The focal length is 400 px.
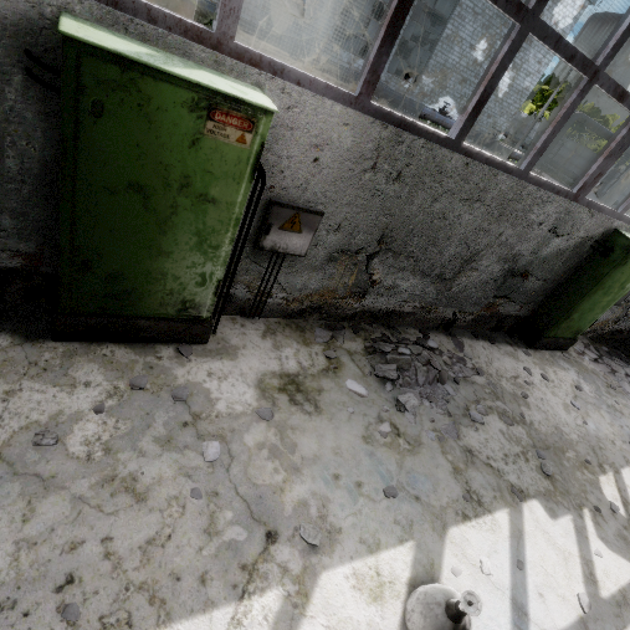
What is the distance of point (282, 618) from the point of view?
8.87ft

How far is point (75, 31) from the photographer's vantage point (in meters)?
2.43

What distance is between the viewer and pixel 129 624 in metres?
2.38

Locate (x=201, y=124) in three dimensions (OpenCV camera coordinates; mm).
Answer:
(-805, -1349, 2947)

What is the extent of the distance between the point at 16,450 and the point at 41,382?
64 cm

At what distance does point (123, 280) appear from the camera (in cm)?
357

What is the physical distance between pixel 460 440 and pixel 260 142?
4.05m

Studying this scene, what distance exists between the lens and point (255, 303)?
497 cm

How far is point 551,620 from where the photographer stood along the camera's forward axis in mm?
3466

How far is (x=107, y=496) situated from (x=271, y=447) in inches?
54.9

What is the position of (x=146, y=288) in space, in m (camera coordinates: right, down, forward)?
(-1.55, -0.23, 3.71)

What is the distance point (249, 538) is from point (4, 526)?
63.2 inches

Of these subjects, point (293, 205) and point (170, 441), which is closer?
point (170, 441)

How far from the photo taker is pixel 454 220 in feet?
17.1

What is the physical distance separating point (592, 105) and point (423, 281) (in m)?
57.9

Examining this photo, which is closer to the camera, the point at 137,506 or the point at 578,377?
the point at 137,506

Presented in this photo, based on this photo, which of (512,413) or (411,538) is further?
(512,413)

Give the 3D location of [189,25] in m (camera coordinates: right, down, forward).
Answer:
(-0.89, -2.05, 2.97)

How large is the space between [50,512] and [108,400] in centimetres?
99

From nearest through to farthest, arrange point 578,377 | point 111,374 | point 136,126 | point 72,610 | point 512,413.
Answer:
1. point 72,610
2. point 136,126
3. point 111,374
4. point 512,413
5. point 578,377

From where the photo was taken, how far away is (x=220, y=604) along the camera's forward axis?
2633 millimetres

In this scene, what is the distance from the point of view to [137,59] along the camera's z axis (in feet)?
8.37

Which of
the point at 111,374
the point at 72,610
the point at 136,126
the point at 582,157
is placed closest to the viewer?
the point at 72,610
